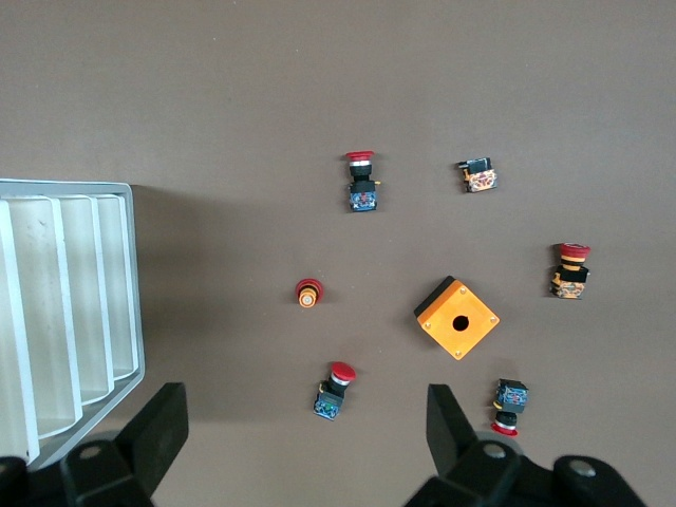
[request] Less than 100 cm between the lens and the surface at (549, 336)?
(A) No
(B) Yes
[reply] (B)
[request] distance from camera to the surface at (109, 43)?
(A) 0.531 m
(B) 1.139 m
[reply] (A)
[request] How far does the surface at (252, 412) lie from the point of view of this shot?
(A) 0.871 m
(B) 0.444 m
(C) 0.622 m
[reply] (C)
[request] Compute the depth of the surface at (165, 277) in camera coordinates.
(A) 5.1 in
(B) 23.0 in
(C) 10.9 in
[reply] (B)
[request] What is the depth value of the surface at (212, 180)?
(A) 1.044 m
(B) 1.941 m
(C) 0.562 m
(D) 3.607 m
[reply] (C)
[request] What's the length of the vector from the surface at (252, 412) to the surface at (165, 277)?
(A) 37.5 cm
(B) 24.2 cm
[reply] (B)
